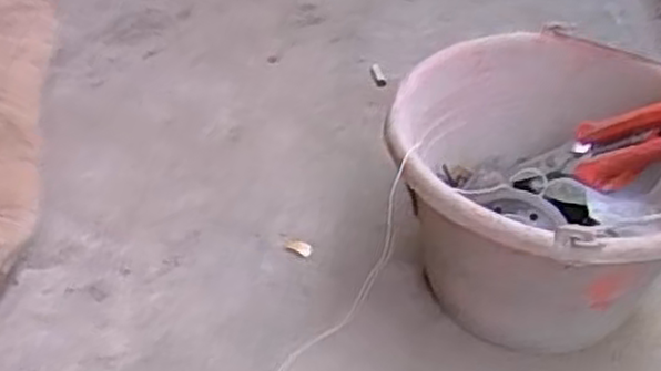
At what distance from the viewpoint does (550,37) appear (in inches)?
27.98

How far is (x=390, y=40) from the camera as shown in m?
0.993

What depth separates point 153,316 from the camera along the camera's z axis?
2.167 feet

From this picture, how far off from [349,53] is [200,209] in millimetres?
295

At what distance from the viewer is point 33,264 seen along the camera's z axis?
0.699 meters

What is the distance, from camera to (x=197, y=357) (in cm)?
63.3

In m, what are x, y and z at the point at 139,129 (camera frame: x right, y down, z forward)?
(-0.190, -0.056, 0.843)

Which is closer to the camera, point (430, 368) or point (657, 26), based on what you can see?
point (430, 368)

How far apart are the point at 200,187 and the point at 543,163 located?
12.04 inches

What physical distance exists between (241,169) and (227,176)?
1.5 cm

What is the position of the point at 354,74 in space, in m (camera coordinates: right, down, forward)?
(0.025, -0.121, 0.935)

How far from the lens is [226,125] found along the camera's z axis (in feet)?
2.807

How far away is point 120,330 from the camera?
25.59 inches

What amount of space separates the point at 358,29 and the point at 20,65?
0.404m

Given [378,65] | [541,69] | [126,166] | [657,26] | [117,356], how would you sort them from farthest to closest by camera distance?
[657,26] → [378,65] → [126,166] → [541,69] → [117,356]

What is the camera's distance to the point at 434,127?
70.2 cm

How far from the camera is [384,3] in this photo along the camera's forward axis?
105.1 cm

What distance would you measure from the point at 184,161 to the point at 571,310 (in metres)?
0.389

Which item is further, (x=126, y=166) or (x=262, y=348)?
(x=126, y=166)

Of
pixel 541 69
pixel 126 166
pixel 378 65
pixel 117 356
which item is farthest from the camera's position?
pixel 378 65

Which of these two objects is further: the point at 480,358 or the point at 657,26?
the point at 657,26

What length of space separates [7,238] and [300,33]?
48.4cm

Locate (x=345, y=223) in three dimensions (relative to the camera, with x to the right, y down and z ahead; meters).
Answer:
(0.013, 0.033, 0.746)
